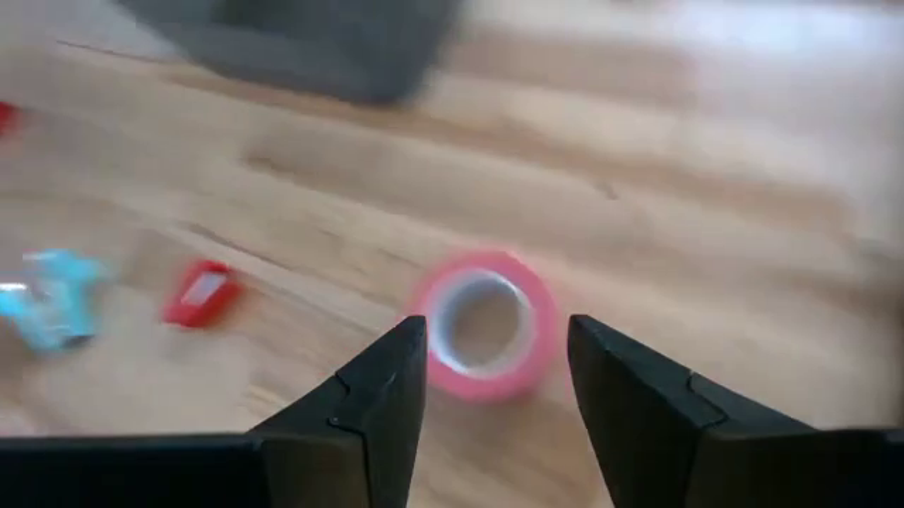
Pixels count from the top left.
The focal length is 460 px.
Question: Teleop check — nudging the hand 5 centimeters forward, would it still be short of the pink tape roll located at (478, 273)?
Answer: yes

